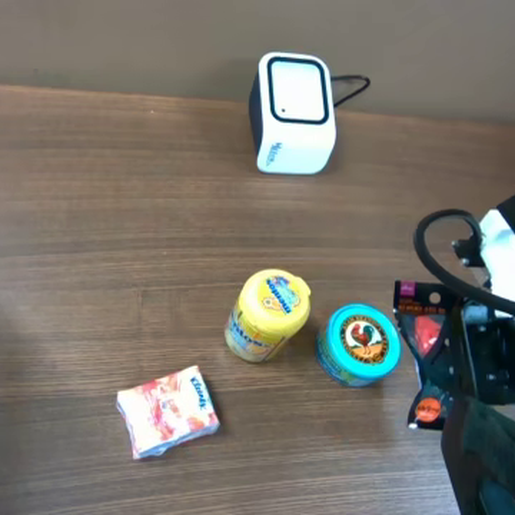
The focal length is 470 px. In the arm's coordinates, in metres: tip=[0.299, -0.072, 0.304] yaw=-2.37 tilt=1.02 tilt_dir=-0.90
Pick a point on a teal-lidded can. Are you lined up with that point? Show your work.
Teal-lidded can: pixel (359, 351)
Going straight down, the gripper lands at: (141, 512)
Error right in the image ≈ 0.185 m
Error up in the image ≈ 0.131 m
Image right, in the arm's axes = (cos(yaw), sin(yaw)) = (cos(-2.37), sin(-2.37)) = (-0.717, -0.697)
Image up, in the arm's axes = (-sin(yaw), cos(yaw)) = (0.697, -0.717)
Move = error right × image right + error up × image up = 0.185 × (-0.717, -0.697) + 0.131 × (0.697, -0.717) = (-0.041, -0.223) m
Goal = tip + move = (0.299, -0.072) + (-0.041, -0.223) = (0.258, -0.295) m
Distance to move = √((-0.041)² + (-0.223)²) = 0.227 m
Lined up (within 0.02 m)? 0.227 ≥ 0.02, so no
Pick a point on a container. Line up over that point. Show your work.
Container: pixel (271, 312)
Going straight down, the gripper lands at: (141, 512)
Error right in the image ≈ 0.086 m
Error up in the image ≈ 0.136 m
Image right, in the arm's axes = (cos(yaw), sin(yaw)) = (cos(-2.37), sin(-2.37)) = (-0.717, -0.697)
Image up, in the arm's axes = (-sin(yaw), cos(yaw)) = (0.697, -0.717)
Move = error right × image right + error up × image up = 0.086 × (-0.717, -0.697) + 0.136 × (0.697, -0.717) = (0.033, -0.157) m
Goal = tip + move = (0.299, -0.072) + (0.033, -0.157) = (0.332, -0.229) m
Distance to move = √(0.033² + (-0.157)²) = 0.160 m
Lined up before moving (within 0.02 m)? 0.160 ≥ 0.02, so no
